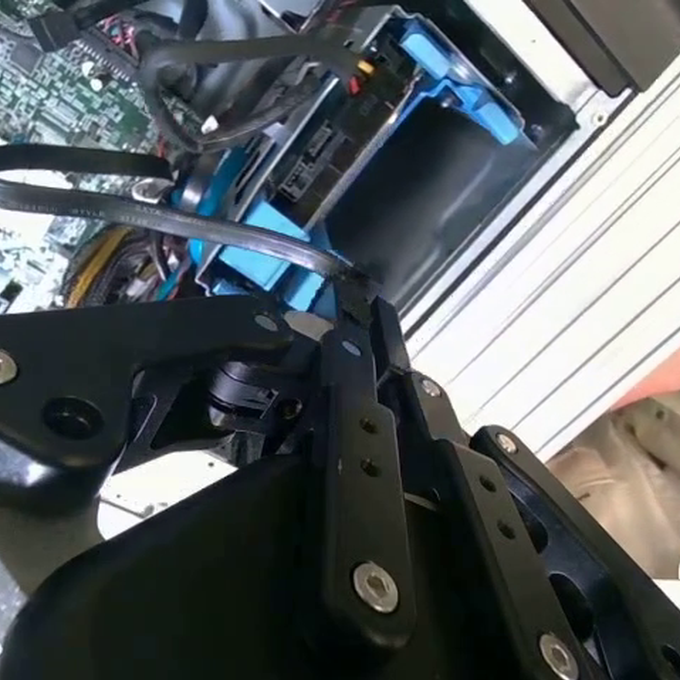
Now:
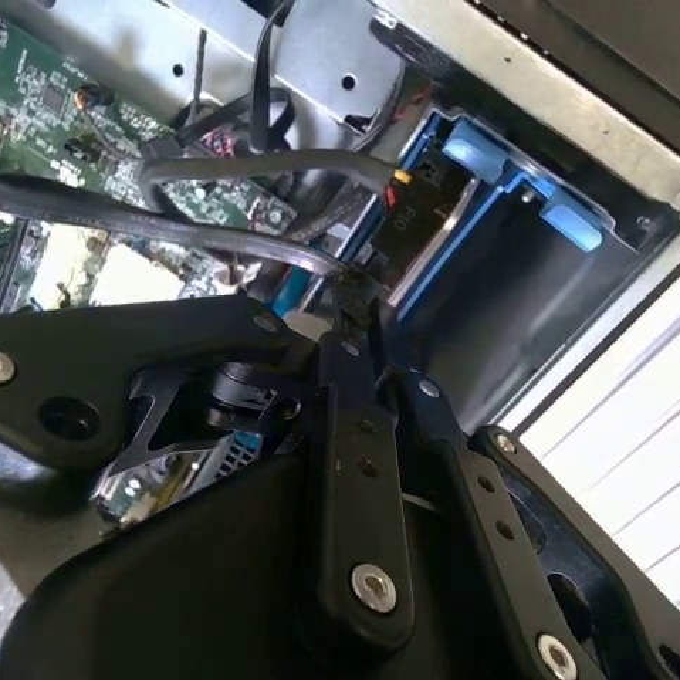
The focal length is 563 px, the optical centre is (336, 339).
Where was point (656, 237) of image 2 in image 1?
[550, 138]
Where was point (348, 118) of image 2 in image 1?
[284, 15]
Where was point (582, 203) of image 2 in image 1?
[502, 105]
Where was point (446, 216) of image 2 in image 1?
[393, 108]
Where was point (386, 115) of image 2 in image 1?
[322, 16]
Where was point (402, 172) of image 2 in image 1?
[365, 63]
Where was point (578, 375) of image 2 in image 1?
[492, 247]
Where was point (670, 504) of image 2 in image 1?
[505, 394]
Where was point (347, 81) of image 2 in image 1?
out of view
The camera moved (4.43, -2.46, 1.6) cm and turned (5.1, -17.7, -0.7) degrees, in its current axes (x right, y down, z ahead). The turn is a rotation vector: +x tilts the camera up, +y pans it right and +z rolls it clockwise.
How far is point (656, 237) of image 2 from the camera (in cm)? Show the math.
Same point in image 1: (550, 138)
Lens distortion: small
Without the rotation = (550, 138) rotated by (-5.1, 17.7, 0.7) degrees = (776, 165)
Disparity in x = 776 - 656 = 120 px
Pixels from centre = 776 - 336 = 440 px
Depth = (focal length * move right - pixels from centre * move ahead) / disparity = (563 * 4.43 - 440 * 1.6) / 120 = (2494.09 - 704) / 120 = 1790.09 / 120 = 14.9 cm
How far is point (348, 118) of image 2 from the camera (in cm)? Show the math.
Same point in image 1: (284, 15)
Lens distortion: small
Without the rotation = (284, 15) rotated by (-5.1, 17.7, 0.7) degrees = (462, 74)
Disparity in x = 462 - 348 = 114 px
Pixels from centre = 462 - 336 = 126 px
Depth = (focal length * move right - pixels from centre * move ahead) / disparity = (563 * 4.43 - 126 * 1.6) / 114 = (2494.09 - 201.6) / 114 = 2292.49 / 114 = 20.1 cm
